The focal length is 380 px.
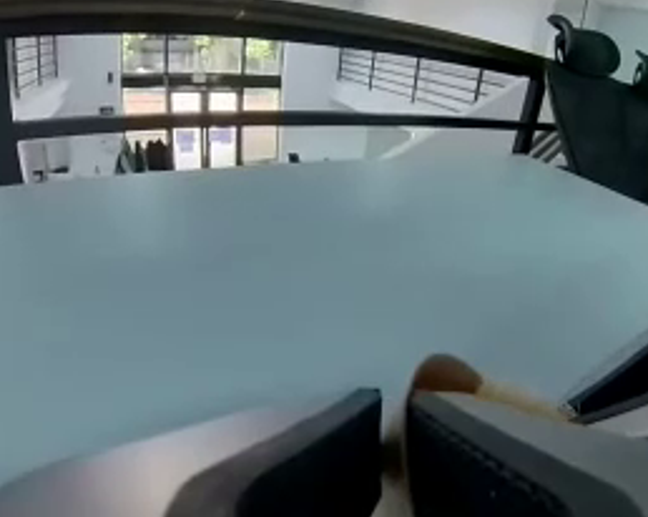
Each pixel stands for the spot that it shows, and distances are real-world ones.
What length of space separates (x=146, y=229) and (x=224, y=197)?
108 millimetres

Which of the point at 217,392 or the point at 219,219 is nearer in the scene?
the point at 217,392

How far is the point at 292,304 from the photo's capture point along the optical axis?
296 millimetres

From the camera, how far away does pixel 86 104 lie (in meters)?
5.224

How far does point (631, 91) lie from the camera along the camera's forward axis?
0.899 metres

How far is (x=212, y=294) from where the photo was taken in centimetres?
30.0

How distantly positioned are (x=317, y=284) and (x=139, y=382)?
0.153m

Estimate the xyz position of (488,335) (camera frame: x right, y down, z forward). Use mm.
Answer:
(124, 61, 272)

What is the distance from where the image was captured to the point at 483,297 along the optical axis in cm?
31.2

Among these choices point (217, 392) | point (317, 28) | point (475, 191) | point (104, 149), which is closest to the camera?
point (217, 392)

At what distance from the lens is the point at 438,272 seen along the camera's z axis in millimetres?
345

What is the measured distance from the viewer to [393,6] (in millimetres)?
5125

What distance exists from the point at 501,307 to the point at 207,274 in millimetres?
250

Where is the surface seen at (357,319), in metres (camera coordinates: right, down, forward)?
(0.025, 0.047, 0.284)

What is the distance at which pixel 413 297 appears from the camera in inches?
12.22

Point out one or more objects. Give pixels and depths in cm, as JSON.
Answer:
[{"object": "dark railing", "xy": [94, 31], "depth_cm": 52.2}]
